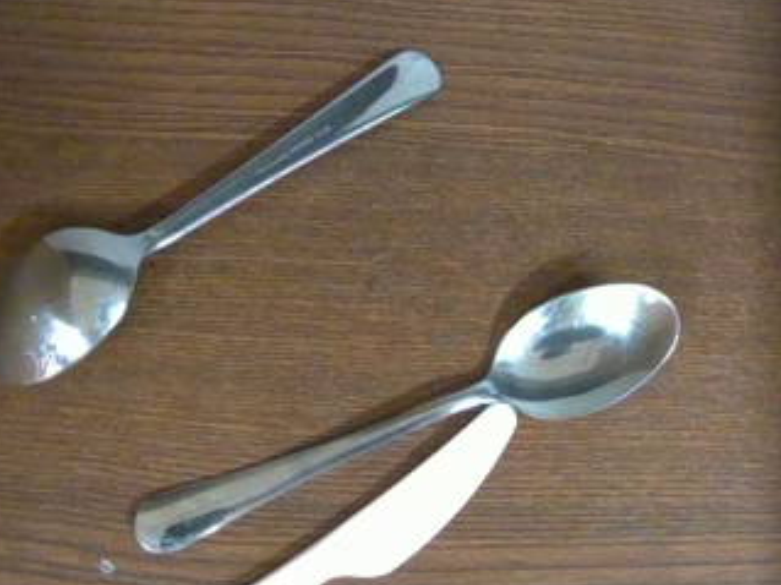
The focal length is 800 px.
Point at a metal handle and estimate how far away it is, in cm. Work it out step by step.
Location: (400, 81)
Edges: (180, 208), (433, 64)
Size in pixels = sqrt((433 - 180)^2 + (208 - 64)^2) = 291 px
Real size: about 10.5 cm
Distance = focal length * real size / size in pixels = 800 * 10.5 / 291 = 28.9 cm
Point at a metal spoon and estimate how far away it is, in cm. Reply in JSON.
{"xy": [591, 343], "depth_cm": 27.6}
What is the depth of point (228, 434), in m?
0.271
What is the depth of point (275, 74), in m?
0.287
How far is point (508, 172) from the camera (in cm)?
28.8
